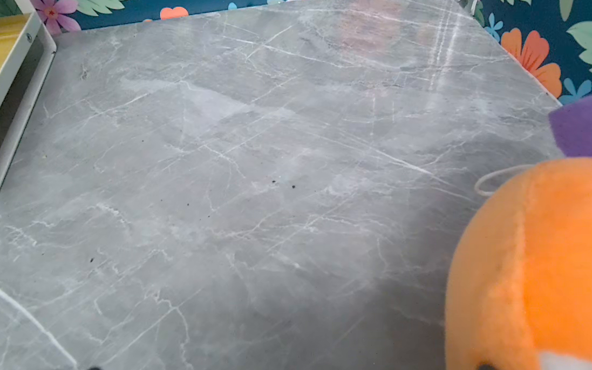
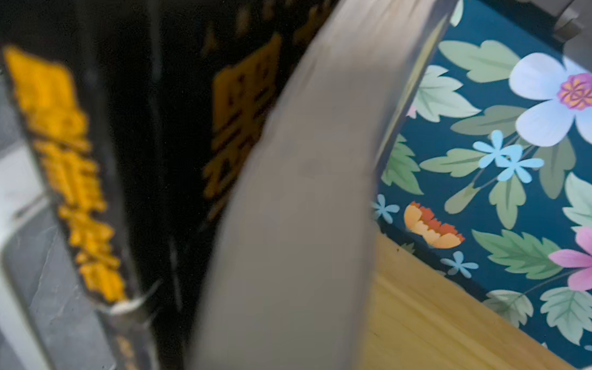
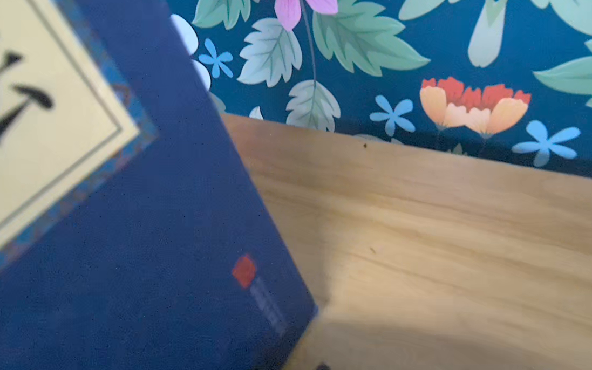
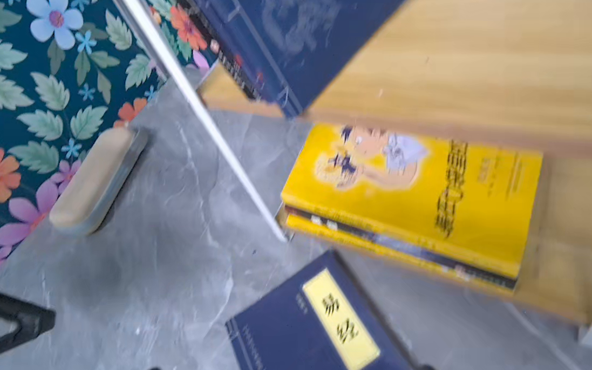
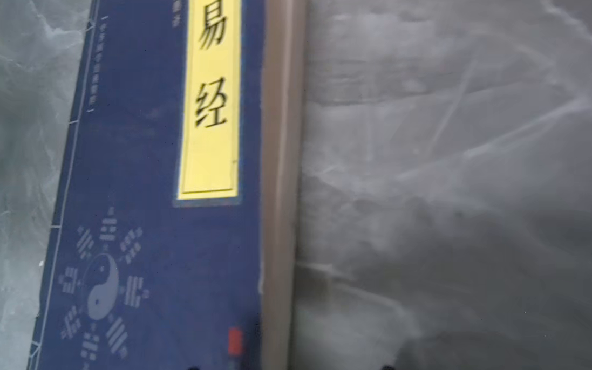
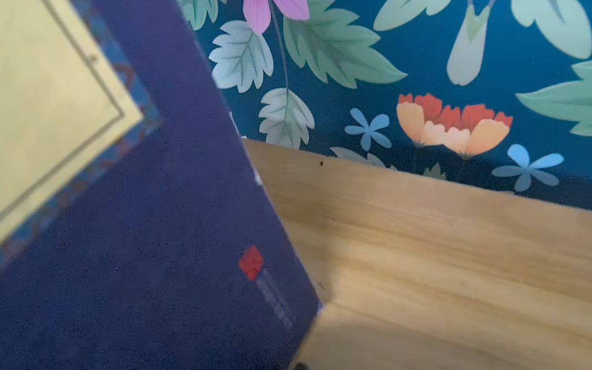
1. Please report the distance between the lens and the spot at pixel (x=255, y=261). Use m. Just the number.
0.086
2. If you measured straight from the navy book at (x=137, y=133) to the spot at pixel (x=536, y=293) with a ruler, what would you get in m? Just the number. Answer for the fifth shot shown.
0.146
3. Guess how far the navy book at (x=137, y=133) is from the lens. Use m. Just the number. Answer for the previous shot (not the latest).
0.152
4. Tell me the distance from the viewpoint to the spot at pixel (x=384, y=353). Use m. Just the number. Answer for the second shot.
0.234
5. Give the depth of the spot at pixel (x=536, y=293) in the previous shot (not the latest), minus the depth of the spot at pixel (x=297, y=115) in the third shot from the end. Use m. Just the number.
-0.138
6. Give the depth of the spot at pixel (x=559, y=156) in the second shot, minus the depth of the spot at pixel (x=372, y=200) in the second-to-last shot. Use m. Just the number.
0.182
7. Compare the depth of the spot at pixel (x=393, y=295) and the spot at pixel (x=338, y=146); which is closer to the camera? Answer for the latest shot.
spot at pixel (x=393, y=295)
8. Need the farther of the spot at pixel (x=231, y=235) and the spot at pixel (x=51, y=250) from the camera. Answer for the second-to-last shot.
spot at pixel (x=51, y=250)
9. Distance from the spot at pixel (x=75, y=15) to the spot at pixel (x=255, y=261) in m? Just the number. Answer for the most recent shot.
0.057
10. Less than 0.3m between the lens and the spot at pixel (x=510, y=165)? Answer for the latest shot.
Yes
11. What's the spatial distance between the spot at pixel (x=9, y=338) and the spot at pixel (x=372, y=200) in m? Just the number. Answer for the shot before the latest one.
0.205
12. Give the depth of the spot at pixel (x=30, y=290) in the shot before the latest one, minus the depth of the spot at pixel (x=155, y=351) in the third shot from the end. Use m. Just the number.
-0.206
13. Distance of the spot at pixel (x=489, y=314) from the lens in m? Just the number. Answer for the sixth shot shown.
0.113
